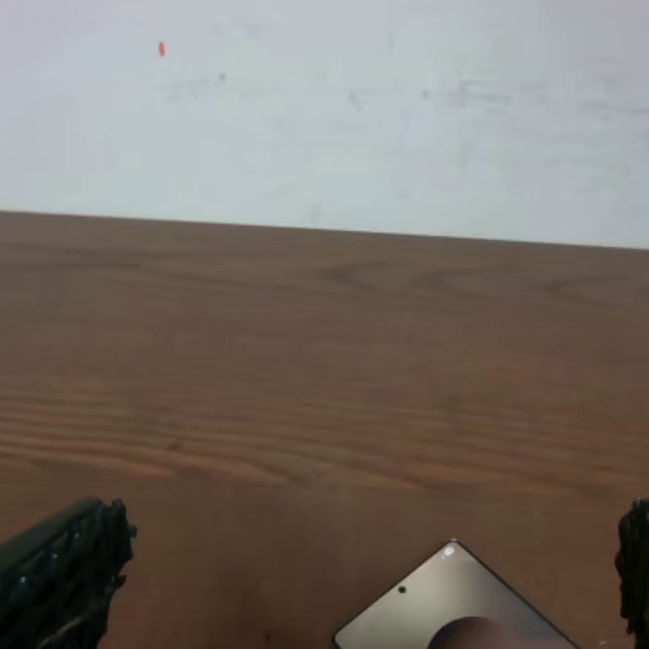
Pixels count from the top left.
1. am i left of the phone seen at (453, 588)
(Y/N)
Y.
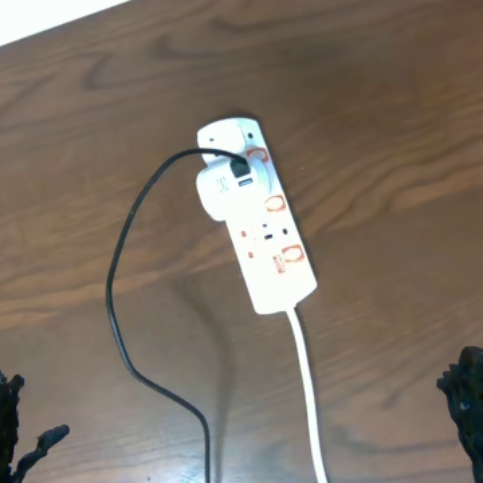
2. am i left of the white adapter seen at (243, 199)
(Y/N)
Y.
